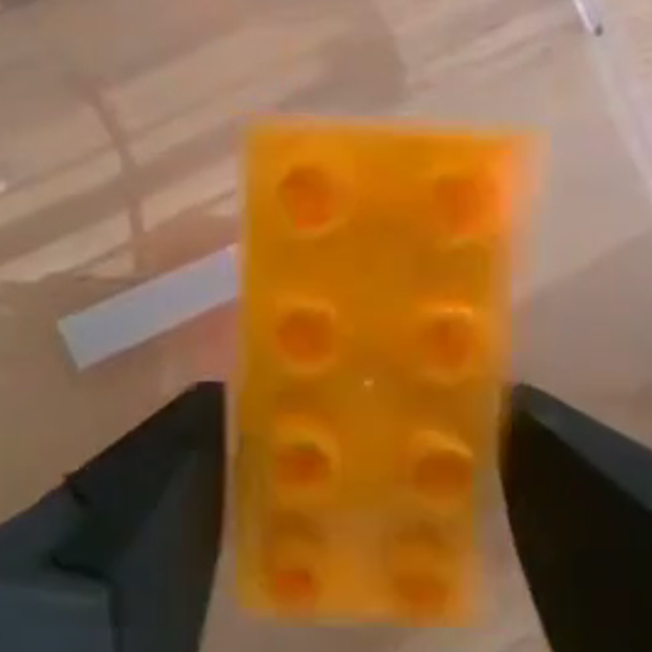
> Can the hand, opened 1.5 cm, get around the orange block? Write 1 for yes and 0 for no.
0
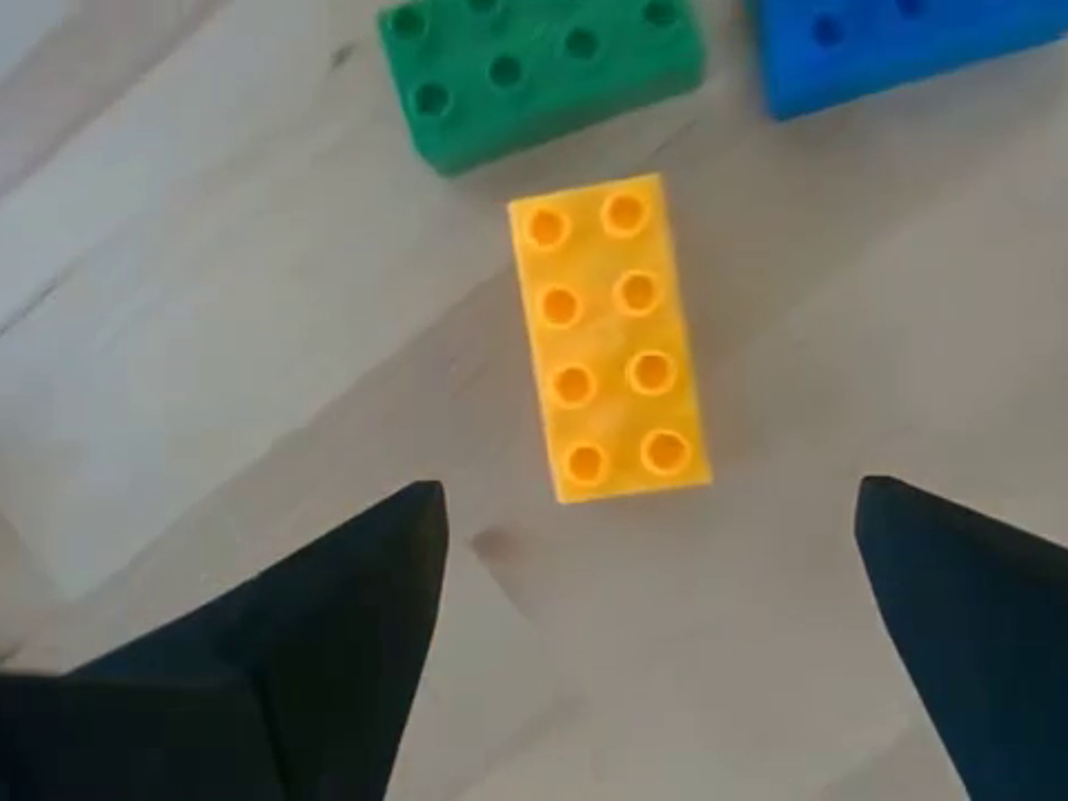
> Can the hand, opened 1 cm, get around the yellow-orange block seen at (608, 337)? Write 1 for yes and 0 for no.
0
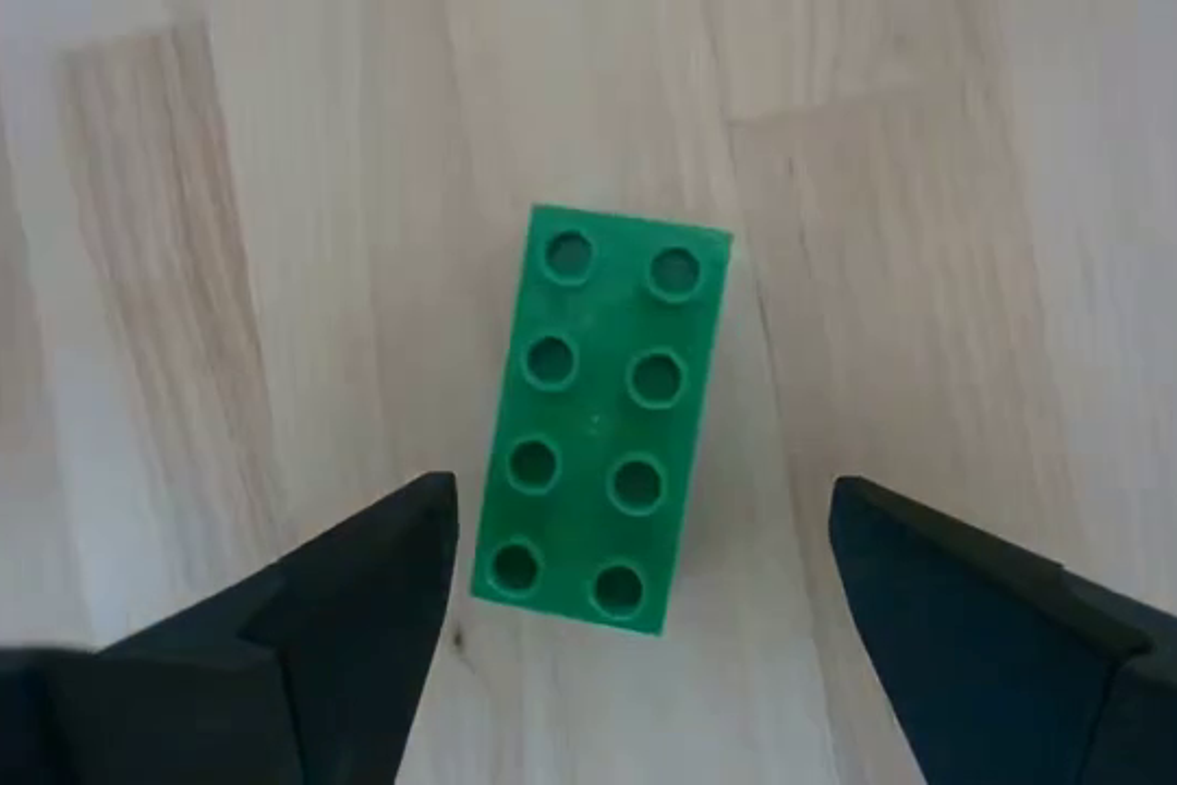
> Can the hand, opened 2 cm, get around the lone green block? Write 1 for yes and 0 for no.
0
